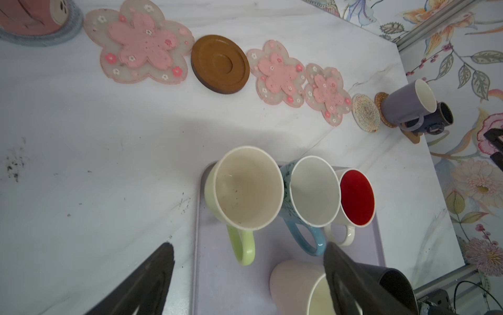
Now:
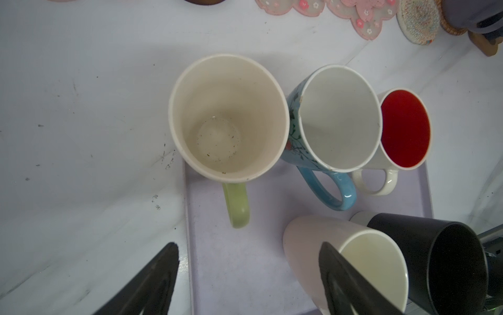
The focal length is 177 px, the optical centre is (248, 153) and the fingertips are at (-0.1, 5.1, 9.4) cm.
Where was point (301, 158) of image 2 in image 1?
[290, 215]
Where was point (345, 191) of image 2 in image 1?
[318, 240]
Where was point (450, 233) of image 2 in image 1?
[389, 277]
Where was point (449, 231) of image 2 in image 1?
[388, 276]
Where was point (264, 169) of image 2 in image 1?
[267, 223]
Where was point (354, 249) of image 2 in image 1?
[325, 290]
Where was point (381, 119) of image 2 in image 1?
[340, 191]
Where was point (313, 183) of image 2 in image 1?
[296, 233]
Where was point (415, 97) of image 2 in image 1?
[363, 175]
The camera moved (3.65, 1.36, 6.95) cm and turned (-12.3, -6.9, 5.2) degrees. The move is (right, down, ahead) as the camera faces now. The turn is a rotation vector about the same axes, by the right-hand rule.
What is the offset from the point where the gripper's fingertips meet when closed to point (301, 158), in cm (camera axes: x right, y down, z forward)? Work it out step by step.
Same point in image 1: (290, 215)
Lens distortion: small
Without the rotation = (290, 215) rotated by (12.3, 6.9, -5.2) degrees = (314, 171)
Parallax in x = 314 − 301 = 13 px
Pixels from centre = 314 − 248 = 66 px
Depth = (focal length × move right − pixels from centre × move ahead) ÷ parallax = (177 × 3.65 − 66 × 6.95) ÷ 13 = (646.05 − 458.7) ÷ 13 = 187.35 ÷ 13 = 14.4 cm
Right of the camera = (x − centre x) × depth ÷ focal length = (301 − 248) × 14.4 ÷ 177 = 4.3 cm
Down from the camera = (y − centre y) × depth ÷ focal length = (158 − 153) × 14.4 ÷ 177 = 0.4 cm
From the fingertips = (right, down, depth) − fingertips = (4.3, 0.4, 14.4) − (-0.1, 5.1, 9.4) = (4.4, -4.7, 5.0) cm
Between the fingers? no
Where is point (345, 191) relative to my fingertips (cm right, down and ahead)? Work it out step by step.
Same point in image 1: (318, 240)
Lens distortion: small
Without the rotation = (318, 240) rotated by (12.3, 6.9, -5.2) degrees = (344, 193)
Parallax in y = 193 − 191 = 2 px, too small to triangulate
Depth by eye ≈ 15.6 cm
Right of the camera ≈ 8.5 cm
Down from the camera ≈ 3.1 cm
From the fingertips = (right, down, depth) − fingertips = (8.5, 3.1, 15.6) − (-0.1, 5.1, 9.4) = (8.6, -2.0, 6.2) cm
Between the fingers? no
